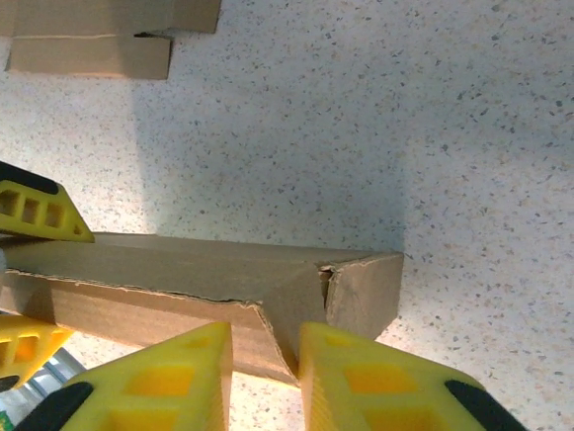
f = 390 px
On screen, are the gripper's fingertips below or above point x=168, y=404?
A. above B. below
A. above
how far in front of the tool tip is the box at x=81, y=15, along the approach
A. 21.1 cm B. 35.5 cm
B. 35.5 cm
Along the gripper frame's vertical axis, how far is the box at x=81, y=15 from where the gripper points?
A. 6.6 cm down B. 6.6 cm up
B. 6.6 cm up
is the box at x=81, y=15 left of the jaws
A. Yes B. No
A. Yes
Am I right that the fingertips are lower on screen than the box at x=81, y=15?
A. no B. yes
B. yes
